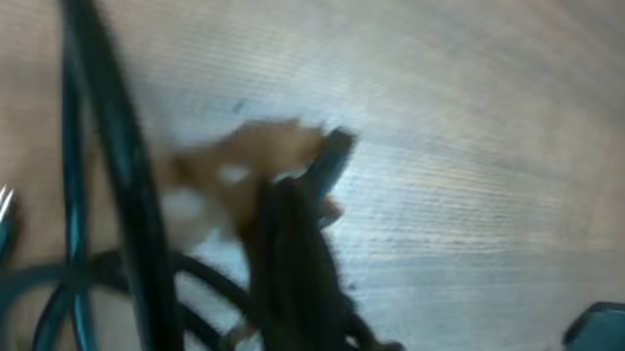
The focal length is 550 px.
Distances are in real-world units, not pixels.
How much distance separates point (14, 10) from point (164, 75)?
4.5cm

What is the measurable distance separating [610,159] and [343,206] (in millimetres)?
296

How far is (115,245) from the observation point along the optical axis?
170 mm

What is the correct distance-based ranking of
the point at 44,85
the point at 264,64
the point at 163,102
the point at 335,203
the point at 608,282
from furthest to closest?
1. the point at 608,282
2. the point at 335,203
3. the point at 264,64
4. the point at 163,102
5. the point at 44,85

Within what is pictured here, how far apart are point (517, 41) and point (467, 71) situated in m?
0.050

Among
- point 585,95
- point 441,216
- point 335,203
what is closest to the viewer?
point 335,203

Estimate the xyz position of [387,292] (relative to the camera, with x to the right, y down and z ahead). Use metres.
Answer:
(0.037, 0.059, 0.271)

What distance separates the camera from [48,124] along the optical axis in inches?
5.96

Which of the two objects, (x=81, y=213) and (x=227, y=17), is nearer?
(x=81, y=213)

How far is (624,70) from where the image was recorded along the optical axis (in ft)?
1.380

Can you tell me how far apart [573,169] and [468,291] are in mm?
134

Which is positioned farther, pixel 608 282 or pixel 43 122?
pixel 608 282

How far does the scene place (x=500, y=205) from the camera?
33.2cm

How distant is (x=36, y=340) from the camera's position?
6.14 inches

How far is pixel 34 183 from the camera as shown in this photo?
5.94 inches

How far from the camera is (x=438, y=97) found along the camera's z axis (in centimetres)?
27.2

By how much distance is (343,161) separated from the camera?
0.234 m

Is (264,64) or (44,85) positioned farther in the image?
(264,64)

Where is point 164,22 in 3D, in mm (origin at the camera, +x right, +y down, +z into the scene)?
(-45, -47, 170)

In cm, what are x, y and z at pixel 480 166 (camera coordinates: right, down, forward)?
(9.3, -0.5, 30.8)

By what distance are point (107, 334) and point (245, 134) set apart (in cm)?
8.3

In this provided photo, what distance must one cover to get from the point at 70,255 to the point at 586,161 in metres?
0.366

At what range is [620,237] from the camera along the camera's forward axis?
0.485 meters
